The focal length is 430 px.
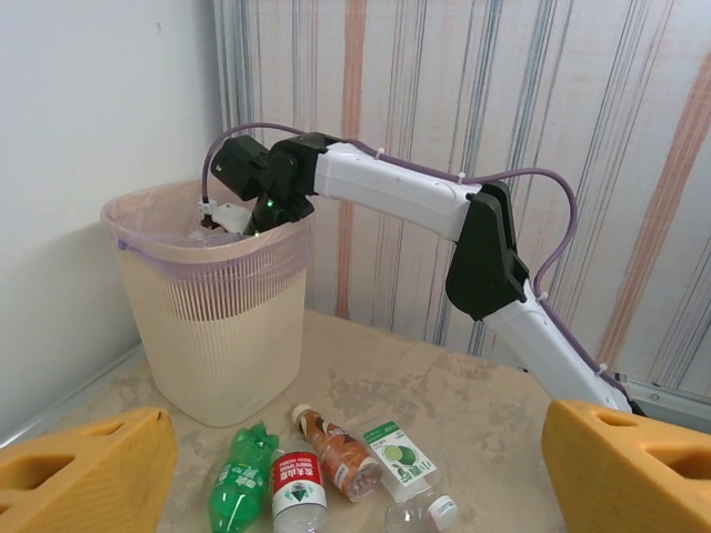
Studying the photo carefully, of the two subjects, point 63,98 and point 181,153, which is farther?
point 181,153

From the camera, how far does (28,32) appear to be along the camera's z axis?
572mm

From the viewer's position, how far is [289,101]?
2.743 feet

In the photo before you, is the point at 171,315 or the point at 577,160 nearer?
the point at 171,315

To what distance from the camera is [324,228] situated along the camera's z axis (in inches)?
36.11

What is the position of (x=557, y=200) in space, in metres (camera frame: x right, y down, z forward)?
(0.341, -0.105, 0.713)

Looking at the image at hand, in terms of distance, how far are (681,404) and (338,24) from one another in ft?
2.841

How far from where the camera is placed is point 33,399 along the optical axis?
69.7cm

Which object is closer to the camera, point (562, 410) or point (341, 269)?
point (562, 410)

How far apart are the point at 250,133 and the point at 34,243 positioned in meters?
0.439

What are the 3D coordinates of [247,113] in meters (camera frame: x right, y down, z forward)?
(-0.213, -0.307, 0.885)

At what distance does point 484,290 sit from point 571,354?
119mm

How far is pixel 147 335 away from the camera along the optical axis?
60.9 cm

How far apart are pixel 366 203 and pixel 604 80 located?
17.06 inches

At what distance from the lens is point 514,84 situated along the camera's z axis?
0.673 meters

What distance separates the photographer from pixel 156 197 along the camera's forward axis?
65.3 centimetres

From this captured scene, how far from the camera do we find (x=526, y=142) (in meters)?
0.699

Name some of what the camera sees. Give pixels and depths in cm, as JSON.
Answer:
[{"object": "brown bottle", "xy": [333, 450], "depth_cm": 53.9}, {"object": "bin", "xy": [211, 333], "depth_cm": 54.6}, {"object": "green bottle", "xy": [244, 478], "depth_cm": 49.5}]
